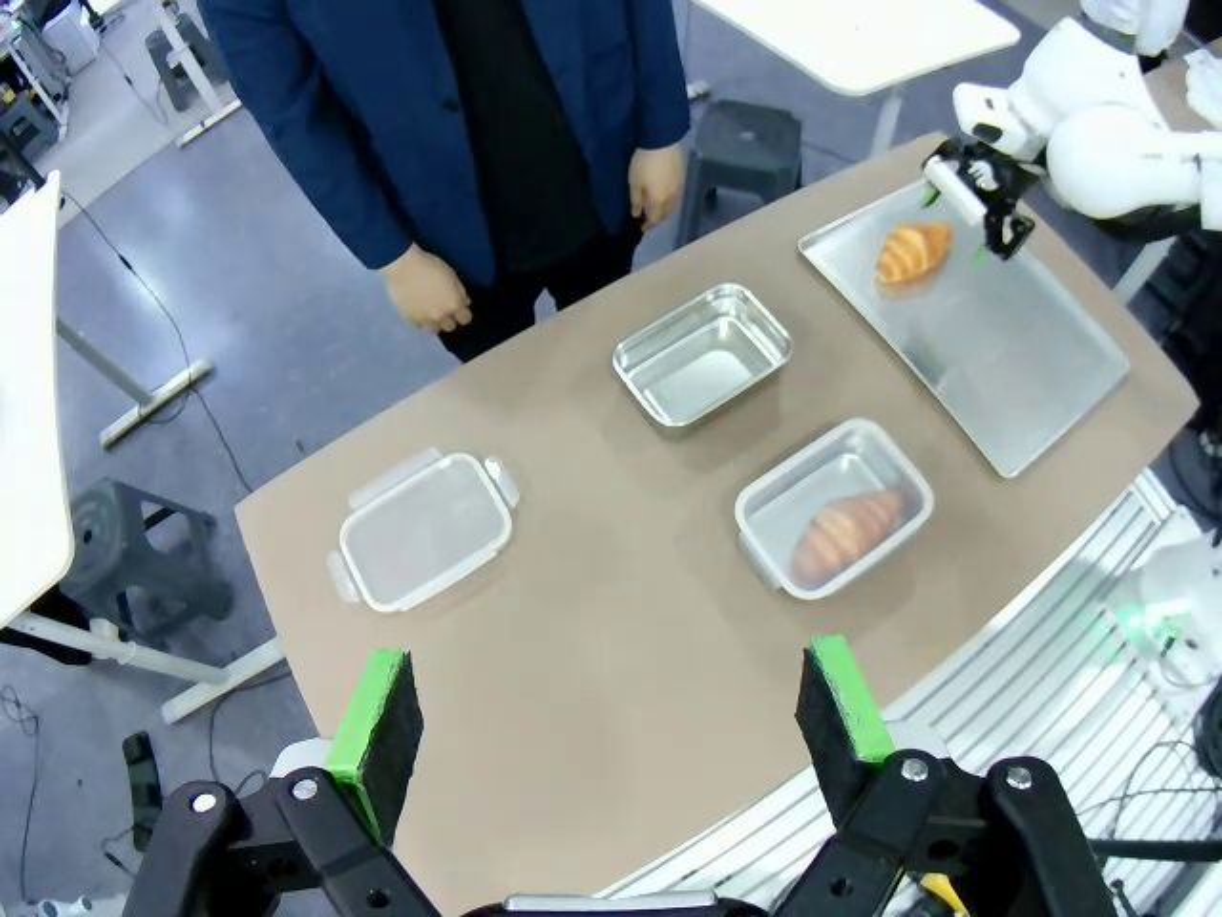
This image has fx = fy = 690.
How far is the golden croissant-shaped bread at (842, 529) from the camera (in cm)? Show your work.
Actual size ≈ 6.5 cm
Endpoints: (825, 505), (862, 556)
Size in pixels = √((862 − 825)² + (556 − 505)²) = 63 px
Distance from the camera = focal length × actual size ÷ size in pixels = 690 × 6.5 ÷ 63 = 71.2 cm
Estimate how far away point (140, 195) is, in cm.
245.6
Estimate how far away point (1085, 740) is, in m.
0.710
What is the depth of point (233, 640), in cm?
165.6
